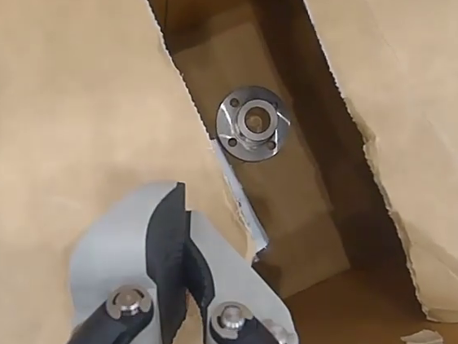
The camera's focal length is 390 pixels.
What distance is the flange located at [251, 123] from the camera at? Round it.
Maybe 29 cm.
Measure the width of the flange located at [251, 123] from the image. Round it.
About 6 cm.
